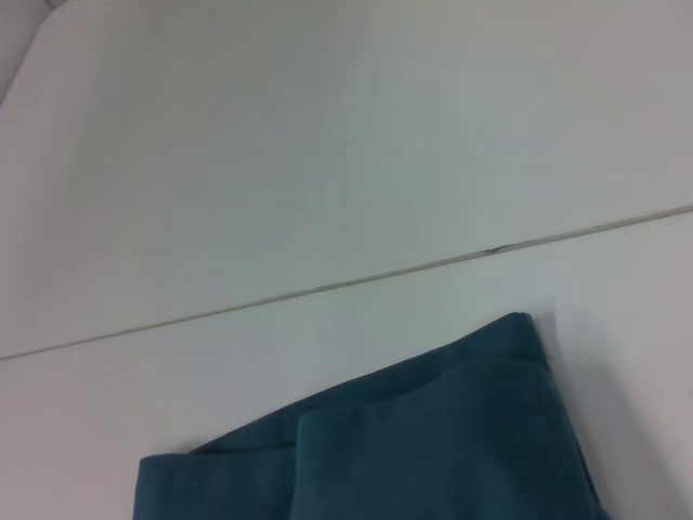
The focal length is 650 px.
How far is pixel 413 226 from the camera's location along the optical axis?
0.389 meters

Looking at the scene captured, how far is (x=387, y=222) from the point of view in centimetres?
40.3

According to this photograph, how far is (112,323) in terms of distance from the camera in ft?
1.653

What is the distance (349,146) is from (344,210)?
0.056m

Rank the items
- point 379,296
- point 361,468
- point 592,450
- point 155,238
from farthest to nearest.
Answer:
1. point 155,238
2. point 379,296
3. point 361,468
4. point 592,450

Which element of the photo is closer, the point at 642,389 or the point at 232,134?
the point at 642,389

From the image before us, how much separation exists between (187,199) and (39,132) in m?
0.353

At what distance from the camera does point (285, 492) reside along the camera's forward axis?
0.339 m

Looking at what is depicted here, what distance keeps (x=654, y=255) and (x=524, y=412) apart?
9.4 cm

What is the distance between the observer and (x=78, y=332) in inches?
20.54

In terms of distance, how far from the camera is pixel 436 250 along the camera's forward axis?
0.371 metres

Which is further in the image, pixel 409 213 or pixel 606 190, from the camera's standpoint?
pixel 409 213

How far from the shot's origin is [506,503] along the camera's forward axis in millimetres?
268

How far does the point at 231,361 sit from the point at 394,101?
209 mm

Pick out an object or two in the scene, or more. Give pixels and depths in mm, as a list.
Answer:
- shirt [433, 444]: 301 mm

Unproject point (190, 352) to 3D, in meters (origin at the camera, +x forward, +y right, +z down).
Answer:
(0.439, -0.108, 0.060)

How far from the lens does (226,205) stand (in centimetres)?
50.1

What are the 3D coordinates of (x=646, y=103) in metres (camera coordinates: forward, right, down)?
(0.345, 0.153, -0.083)
